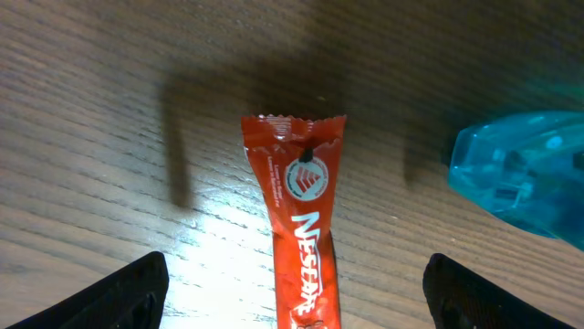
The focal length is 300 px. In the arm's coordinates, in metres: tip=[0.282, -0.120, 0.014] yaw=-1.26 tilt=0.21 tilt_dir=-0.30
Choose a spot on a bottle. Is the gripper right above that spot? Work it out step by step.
Bottle: pixel (516, 172)
Where the gripper would land: (287, 246)
Error right in the picture ≈ 0.071 m
Error up in the picture ≈ 0.032 m
Picture right, in the arm's axes = (cos(yaw), sin(yaw)) = (cos(-1.26), sin(-1.26)) = (0.306, -0.952)
Picture up, in the arm's axes = (-sin(yaw), cos(yaw)) = (0.952, 0.306)
Move = error right · picture right + error up · picture up = 0.071 · (0.306, -0.952) + 0.032 · (0.952, 0.306) = (0.052, -0.058) m
Target = tip + move = (0.282, -0.120) + (0.052, -0.058) = (0.334, -0.178) m
Length of the move = √(0.052² + (-0.058)²) = 0.078 m
Lined up (within 0.02 m)? 0.078 ≥ 0.02, so no
